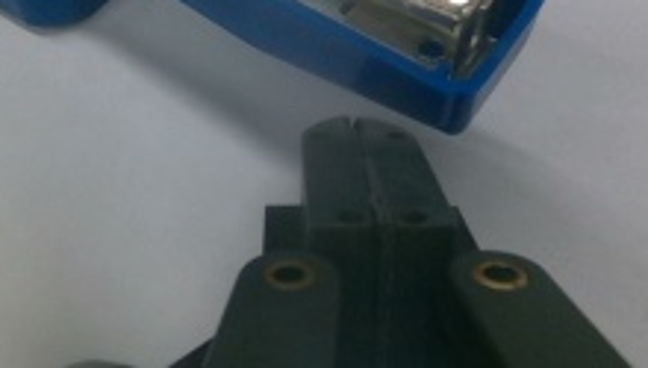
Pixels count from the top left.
Distance between the spot at pixel x=113, y=342 and the spot at pixel x=546, y=78 please
Use centimeters. Answer in a sentence. Measured point to point, the spot at pixel x=113, y=342 and the spot at pixel x=546, y=78 are 9.4 centimetres apart.
From where this photo was taken, how far away is the spot at pixel x=516, y=322 (centimeters)? Answer in a sentence. The z-distance from the camera to the spot at pixel x=516, y=322 is 6.4 centimetres.
how far between the spot at pixel x=346, y=139 and the spot at pixel x=516, y=322
Use centimeters. Answer in a sentence. As the crow flies, the spot at pixel x=346, y=139 to the spot at pixel x=516, y=322 is 4.1 centimetres.
Work out which of the spot at pixel x=410, y=92 and the spot at pixel x=472, y=166 is closer to the camera. Answer in a sentence. When the spot at pixel x=410, y=92 and the spot at pixel x=472, y=166 are compared by distance to the camera, the closer is the spot at pixel x=410, y=92.
Measure the spot at pixel x=410, y=92 to the spot at pixel x=166, y=151, straight line. Use centimeters. Answer in a sentence. A straight line from the spot at pixel x=410, y=92 to the spot at pixel x=166, y=151 would be 5.2 centimetres long.
How far away from the viewer does the spot at pixel x=546, y=78 sit (centimeters)? Answer in a sentence. Looking through the camera, the spot at pixel x=546, y=78 is about 12.8 centimetres away.
Is the spot at pixel x=166, y=151 more than 20 centimetres from where the picture was taken? no
